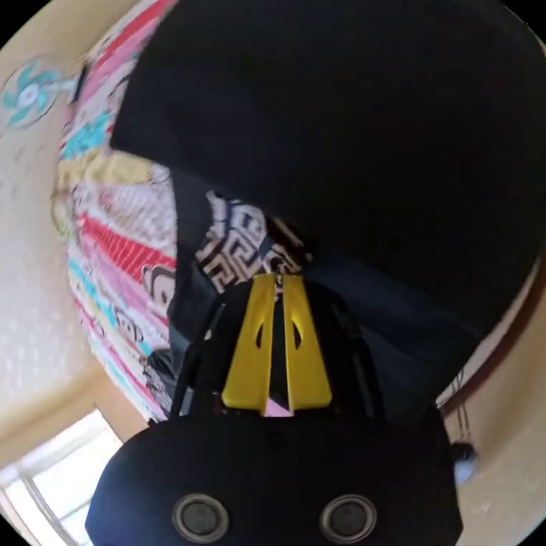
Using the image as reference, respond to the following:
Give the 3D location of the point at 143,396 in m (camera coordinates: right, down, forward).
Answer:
(-0.599, 0.554, 0.701)

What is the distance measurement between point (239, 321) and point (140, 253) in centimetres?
31.7

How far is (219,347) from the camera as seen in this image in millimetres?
74

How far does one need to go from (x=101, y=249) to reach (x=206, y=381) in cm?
54.5

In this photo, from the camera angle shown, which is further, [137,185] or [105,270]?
[105,270]

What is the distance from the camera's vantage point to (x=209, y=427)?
44 mm

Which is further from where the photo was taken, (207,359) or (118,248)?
(118,248)

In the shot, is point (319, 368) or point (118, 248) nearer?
point (319, 368)

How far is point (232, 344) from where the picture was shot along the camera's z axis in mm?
75

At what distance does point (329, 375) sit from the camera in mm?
64

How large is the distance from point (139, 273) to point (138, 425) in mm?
1602

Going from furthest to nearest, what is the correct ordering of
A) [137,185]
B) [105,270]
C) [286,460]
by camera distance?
1. [105,270]
2. [137,185]
3. [286,460]

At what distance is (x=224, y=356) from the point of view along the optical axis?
0.231 ft

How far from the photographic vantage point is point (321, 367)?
6.6 cm

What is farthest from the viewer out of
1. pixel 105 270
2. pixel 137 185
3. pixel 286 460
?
pixel 105 270

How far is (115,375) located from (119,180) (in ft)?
4.286

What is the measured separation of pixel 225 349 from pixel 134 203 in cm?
32.5

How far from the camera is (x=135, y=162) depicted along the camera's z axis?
0.810 feet

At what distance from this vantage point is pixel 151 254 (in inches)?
11.50

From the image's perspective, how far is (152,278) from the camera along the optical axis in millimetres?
311

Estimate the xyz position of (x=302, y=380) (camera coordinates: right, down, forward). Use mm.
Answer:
(10, 37, 63)

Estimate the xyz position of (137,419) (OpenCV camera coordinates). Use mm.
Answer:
(-1088, 1137, 1109)

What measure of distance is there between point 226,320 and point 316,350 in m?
0.041
